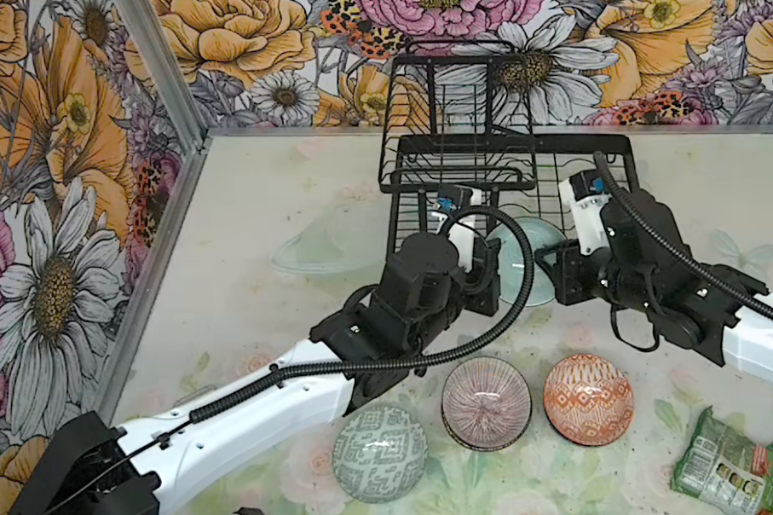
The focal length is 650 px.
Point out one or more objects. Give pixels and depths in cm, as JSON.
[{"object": "green snack packet", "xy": [747, 479], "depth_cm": 80.1}]
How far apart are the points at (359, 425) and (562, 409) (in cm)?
26.8
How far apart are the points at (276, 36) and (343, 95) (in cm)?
16.3
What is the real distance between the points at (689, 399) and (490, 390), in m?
0.282
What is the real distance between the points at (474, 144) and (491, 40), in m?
0.259
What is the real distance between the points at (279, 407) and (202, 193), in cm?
73.6
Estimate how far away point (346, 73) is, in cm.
118.0
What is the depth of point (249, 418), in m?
0.494
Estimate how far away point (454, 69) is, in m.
1.177
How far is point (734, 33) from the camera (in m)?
1.120
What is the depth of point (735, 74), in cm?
119.3
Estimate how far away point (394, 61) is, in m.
0.997
